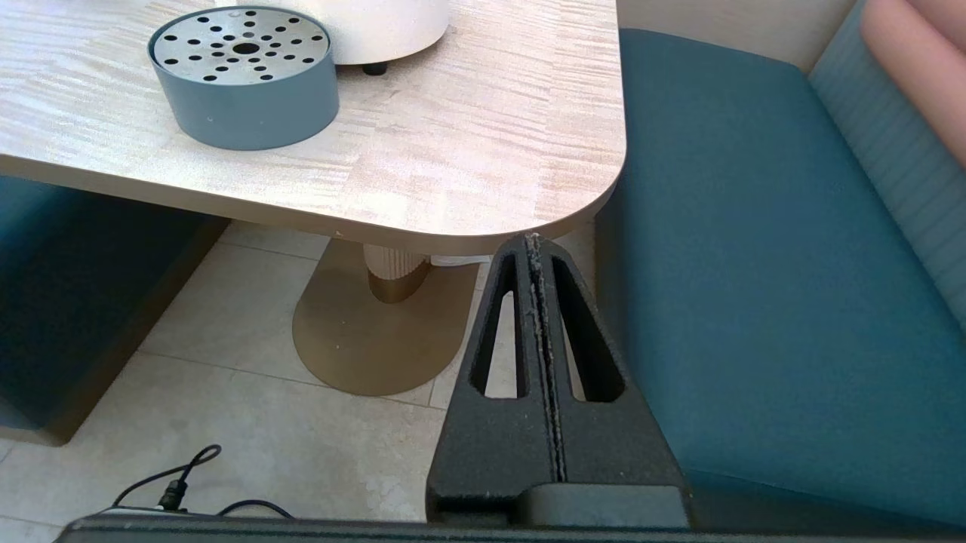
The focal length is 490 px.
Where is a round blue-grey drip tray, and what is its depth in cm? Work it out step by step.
Location: (239, 55)
Edges: (164, 89), (333, 65)
Apparent span = √((333 - 164)² + (89 - 65)²) = 171 px
Real span ≈ 11.1 cm
Distance from the camera = focal length · real span / apparent span = 490 · 11.1 / 171 = 31.8 cm
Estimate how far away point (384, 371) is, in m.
1.031
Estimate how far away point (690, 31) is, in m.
1.277
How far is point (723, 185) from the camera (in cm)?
89.5
